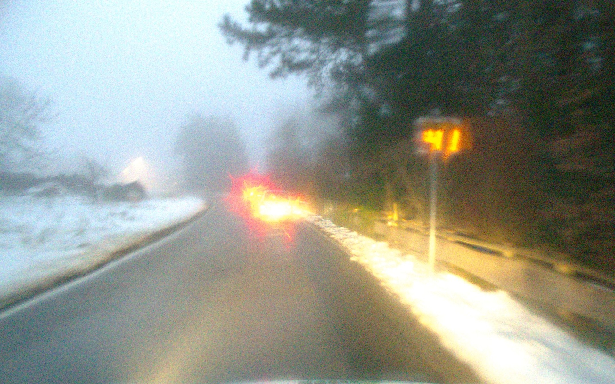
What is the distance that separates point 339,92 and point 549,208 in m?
14.7

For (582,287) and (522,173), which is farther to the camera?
(522,173)

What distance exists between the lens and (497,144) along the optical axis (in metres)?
7.45

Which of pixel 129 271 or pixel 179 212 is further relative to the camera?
pixel 179 212

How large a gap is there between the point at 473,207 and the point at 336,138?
11.9 m

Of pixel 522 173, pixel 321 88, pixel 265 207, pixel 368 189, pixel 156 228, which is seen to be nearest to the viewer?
pixel 522 173

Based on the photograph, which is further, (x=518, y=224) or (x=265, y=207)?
(x=265, y=207)

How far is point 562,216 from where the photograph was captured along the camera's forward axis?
563 cm

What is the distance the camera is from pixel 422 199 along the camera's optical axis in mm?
11149

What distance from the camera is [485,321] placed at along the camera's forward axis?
582cm

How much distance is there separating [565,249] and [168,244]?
34.7 feet

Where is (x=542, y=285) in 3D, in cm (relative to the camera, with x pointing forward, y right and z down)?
(611, 271, 109)

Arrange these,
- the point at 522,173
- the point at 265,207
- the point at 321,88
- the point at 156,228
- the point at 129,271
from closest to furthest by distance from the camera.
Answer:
the point at 522,173, the point at 129,271, the point at 321,88, the point at 156,228, the point at 265,207

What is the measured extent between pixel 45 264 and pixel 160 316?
13.9ft

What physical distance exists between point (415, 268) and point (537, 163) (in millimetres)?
3503

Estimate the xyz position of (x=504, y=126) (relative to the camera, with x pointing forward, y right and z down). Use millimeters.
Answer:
(7495, 2788, -864)

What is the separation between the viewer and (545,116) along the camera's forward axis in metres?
5.40

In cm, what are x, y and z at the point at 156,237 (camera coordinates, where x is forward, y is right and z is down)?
(1583, -479, 141)

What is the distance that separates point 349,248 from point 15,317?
8.91m

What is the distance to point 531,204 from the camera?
22.7 feet

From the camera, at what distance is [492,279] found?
7596 mm

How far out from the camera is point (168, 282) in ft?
27.5

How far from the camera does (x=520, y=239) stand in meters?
6.80
